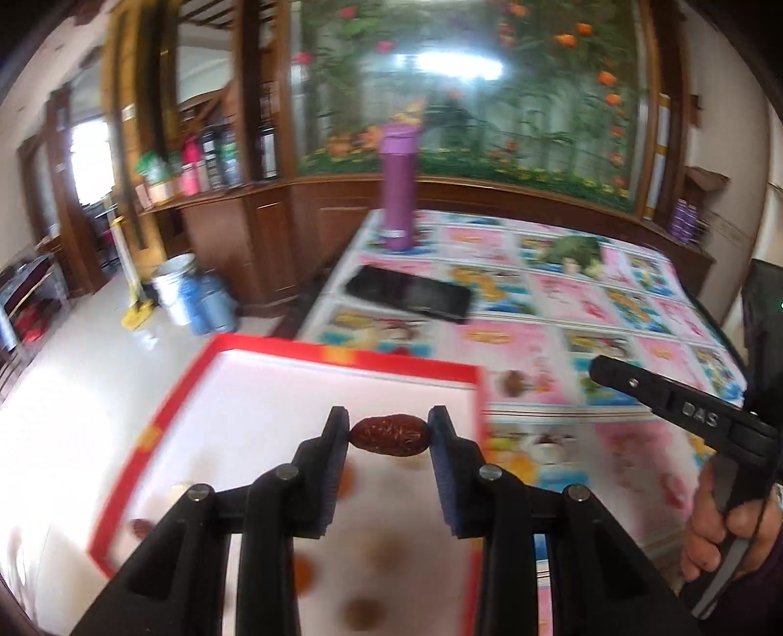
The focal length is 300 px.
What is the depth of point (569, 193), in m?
1.123
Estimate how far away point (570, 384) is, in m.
0.277
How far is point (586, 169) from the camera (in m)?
1.063
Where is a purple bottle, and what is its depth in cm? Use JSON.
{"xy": [401, 138], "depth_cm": 38.7}
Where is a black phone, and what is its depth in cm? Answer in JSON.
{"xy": [436, 299], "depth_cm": 37.6}
